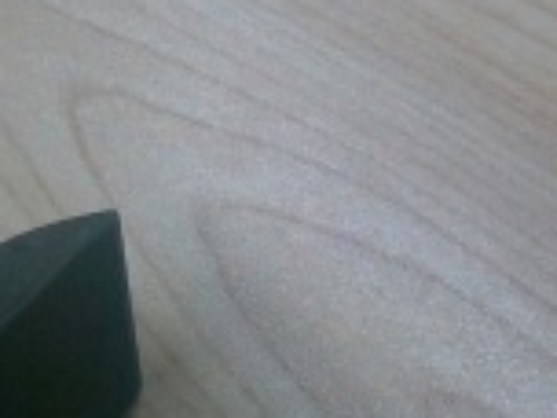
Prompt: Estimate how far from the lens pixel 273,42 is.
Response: Approximately 13.3 centimetres.

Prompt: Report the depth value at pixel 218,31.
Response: Approximately 13.9 centimetres.

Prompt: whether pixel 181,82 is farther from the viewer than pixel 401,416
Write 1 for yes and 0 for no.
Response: 1

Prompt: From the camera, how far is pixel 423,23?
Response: Approximately 13.2 centimetres.

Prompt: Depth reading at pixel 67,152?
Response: Approximately 13.3 centimetres.

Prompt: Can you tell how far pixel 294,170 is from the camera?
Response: Approximately 12.4 centimetres.

